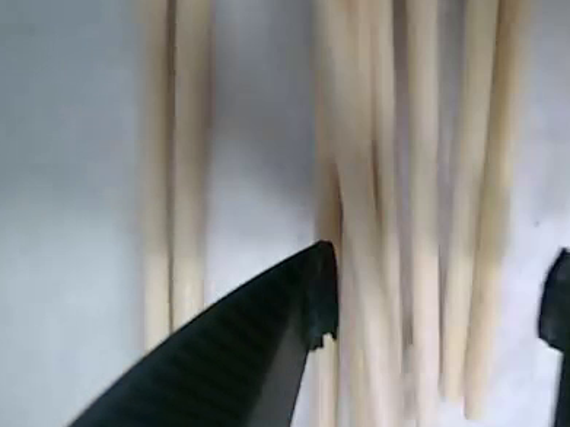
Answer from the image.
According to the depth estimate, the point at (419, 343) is 150 millimeters from the camera.
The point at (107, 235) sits 154 millimeters from the camera.
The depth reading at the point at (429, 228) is 140 millimeters.
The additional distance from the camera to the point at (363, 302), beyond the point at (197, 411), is 45 millimeters.
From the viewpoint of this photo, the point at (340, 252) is 146 millimeters away.
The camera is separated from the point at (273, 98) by 138 millimeters.
